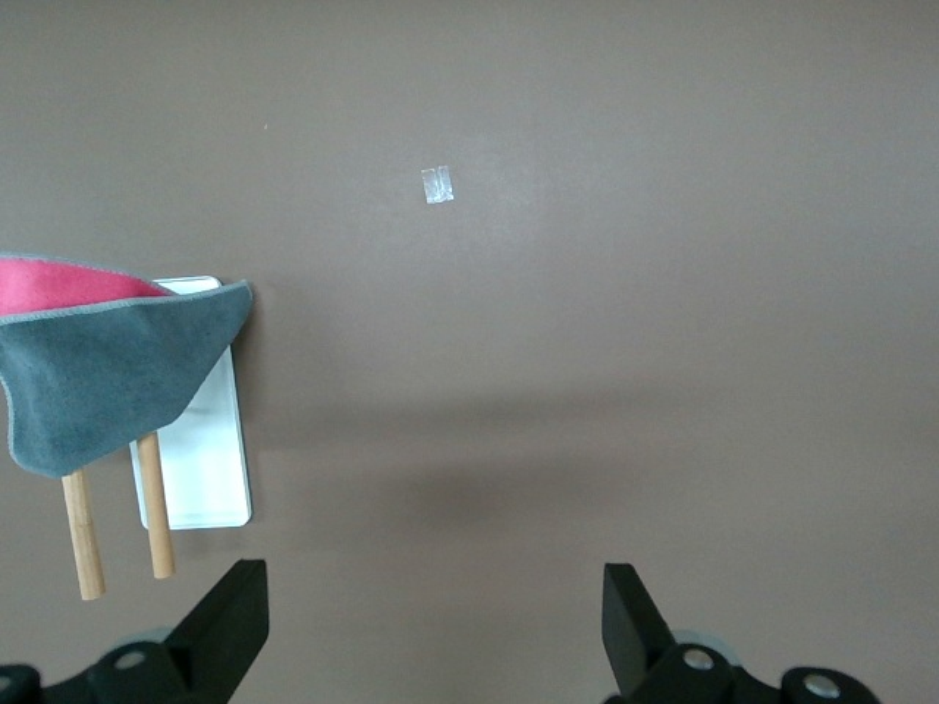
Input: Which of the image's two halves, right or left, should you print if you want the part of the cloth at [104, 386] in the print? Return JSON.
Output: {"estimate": "left"}
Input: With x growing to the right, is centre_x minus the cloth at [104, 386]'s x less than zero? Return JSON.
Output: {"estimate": "no"}
